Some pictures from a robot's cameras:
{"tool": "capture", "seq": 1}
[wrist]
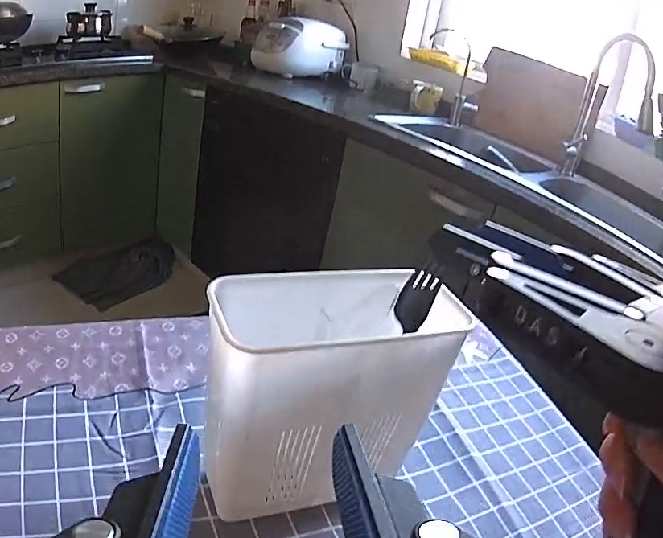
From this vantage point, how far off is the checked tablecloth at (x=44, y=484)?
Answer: Roughly 27.6 centimeters.
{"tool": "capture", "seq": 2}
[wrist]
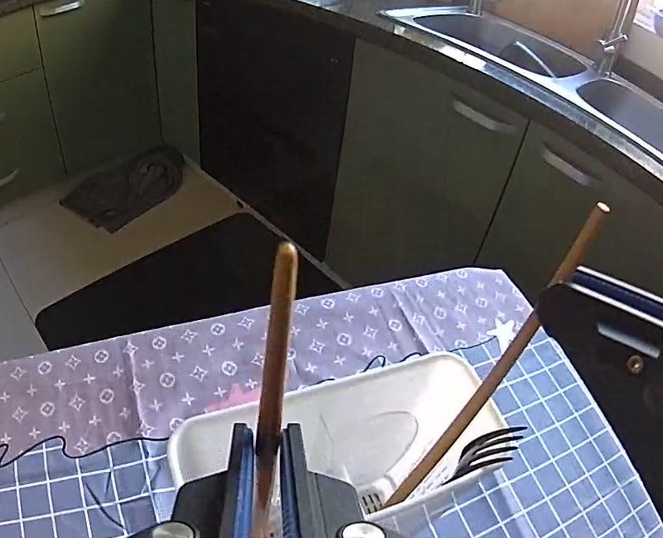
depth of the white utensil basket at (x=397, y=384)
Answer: The white utensil basket at (x=397, y=384) sits about 23.0 centimeters away.
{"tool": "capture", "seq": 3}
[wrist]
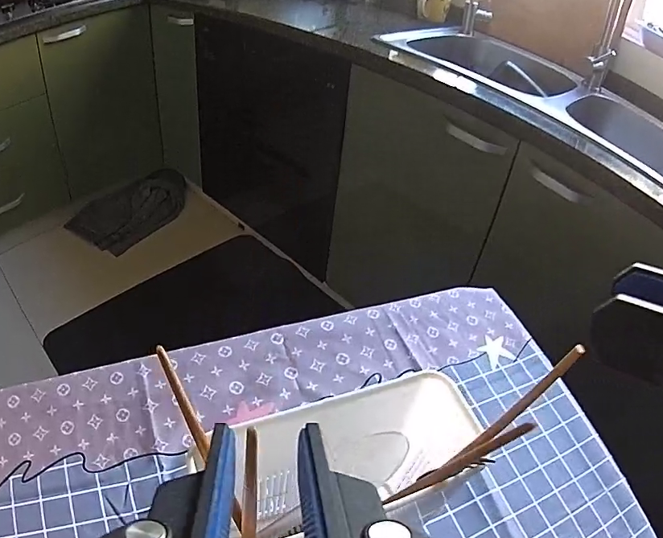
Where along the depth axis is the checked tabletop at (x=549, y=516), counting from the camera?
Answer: Around 36.0 centimeters.
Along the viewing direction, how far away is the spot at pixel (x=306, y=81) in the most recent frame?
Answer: The camera is 111.1 centimeters from the spot at pixel (x=306, y=81) in the most recent frame.
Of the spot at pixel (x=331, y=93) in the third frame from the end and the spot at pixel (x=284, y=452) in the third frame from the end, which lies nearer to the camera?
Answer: The spot at pixel (x=284, y=452) in the third frame from the end is the nearer one.
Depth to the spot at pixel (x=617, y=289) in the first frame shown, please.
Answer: Depth: 20.5 centimeters.
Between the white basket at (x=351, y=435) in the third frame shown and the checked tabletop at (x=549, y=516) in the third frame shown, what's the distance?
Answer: Just about 24.4 centimeters.
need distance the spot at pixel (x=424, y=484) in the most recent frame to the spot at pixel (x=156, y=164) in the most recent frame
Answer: I get 187.6 centimeters.
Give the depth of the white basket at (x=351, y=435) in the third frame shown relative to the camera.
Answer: It's 25.1 centimeters away.
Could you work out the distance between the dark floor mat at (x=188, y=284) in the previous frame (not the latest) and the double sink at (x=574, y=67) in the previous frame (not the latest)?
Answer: About 118.6 centimeters.
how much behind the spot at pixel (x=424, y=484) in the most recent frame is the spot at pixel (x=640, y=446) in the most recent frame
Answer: The spot at pixel (x=640, y=446) in the most recent frame is 59.8 centimeters farther back.
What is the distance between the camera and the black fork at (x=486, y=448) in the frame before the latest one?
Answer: The black fork at (x=486, y=448) in the frame before the latest one sits about 20.4 centimeters away.
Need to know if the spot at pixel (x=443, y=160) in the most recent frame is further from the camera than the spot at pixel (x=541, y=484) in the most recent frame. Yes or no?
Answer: Yes.
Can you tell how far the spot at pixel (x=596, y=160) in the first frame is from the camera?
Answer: Estimated at 124.4 centimeters.
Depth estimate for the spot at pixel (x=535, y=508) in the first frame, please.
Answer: Roughly 35.5 centimeters.
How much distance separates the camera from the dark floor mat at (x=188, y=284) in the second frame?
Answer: Close to 139.6 centimeters.
